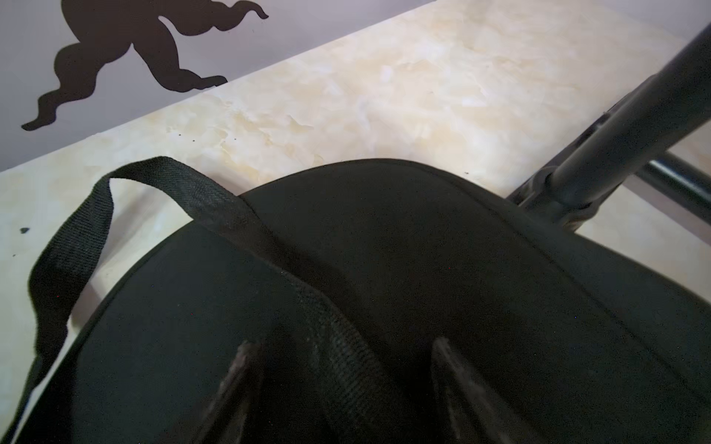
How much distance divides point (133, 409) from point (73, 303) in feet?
0.283

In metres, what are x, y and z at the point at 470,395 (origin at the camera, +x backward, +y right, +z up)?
(-0.066, 0.033, -0.045)

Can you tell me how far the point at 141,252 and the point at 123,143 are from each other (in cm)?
10.5

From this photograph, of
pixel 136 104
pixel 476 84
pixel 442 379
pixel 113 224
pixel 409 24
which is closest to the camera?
pixel 442 379

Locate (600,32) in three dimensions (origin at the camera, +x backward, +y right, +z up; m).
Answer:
(-0.294, 0.300, 0.200)

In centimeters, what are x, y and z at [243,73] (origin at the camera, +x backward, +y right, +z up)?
(-31.2, -13.0, 16.3)

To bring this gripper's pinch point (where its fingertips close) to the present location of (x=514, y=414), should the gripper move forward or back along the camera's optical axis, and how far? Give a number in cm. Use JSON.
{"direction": "back", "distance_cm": 3.6}

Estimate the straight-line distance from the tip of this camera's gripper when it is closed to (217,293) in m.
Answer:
0.065

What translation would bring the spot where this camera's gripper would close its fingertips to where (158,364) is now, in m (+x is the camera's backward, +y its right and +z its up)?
(-0.007, -0.078, -0.008)

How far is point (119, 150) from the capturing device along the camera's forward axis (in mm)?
200

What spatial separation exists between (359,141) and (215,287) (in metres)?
0.145

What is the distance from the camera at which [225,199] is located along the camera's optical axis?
0.141 meters

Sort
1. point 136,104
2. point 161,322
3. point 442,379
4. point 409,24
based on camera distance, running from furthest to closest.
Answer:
point 409,24 → point 136,104 → point 161,322 → point 442,379

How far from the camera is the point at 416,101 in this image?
0.231m

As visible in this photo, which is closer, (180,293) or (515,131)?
(180,293)

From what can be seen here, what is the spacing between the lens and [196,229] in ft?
0.444

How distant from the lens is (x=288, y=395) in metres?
0.090

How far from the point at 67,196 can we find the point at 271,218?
0.165 m

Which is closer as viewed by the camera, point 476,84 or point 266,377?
point 266,377

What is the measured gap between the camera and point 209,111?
0.222m

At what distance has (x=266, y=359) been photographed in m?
0.094

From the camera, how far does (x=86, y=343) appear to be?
11.1cm

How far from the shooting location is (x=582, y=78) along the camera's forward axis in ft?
0.825

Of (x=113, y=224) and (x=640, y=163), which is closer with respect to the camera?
(x=640, y=163)

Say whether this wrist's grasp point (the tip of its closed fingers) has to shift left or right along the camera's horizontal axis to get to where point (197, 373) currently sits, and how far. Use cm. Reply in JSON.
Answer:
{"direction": "left", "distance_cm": 6.0}

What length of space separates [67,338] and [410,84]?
0.297m

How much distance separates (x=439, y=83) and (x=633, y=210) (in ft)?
0.580
